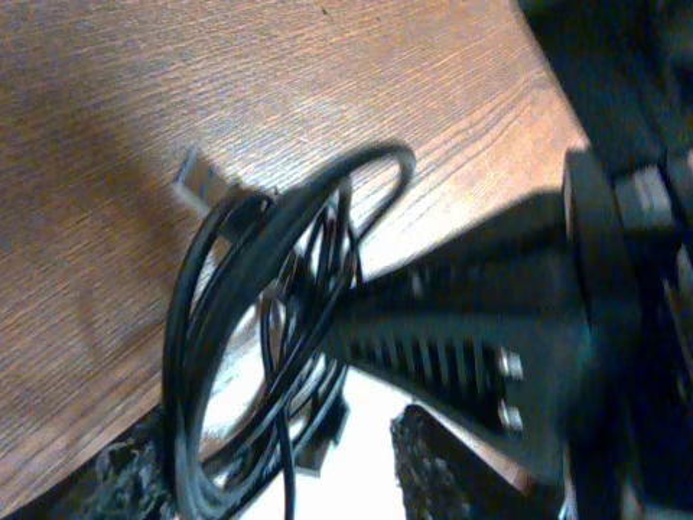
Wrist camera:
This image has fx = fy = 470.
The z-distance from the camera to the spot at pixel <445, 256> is 13.3 cm.
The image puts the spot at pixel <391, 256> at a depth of 25.4 cm.
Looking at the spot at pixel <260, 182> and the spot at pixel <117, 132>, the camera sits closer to the spot at pixel <117, 132>.
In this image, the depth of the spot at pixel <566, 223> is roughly 12.0 cm.
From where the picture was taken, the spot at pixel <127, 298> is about 14.2 cm away.
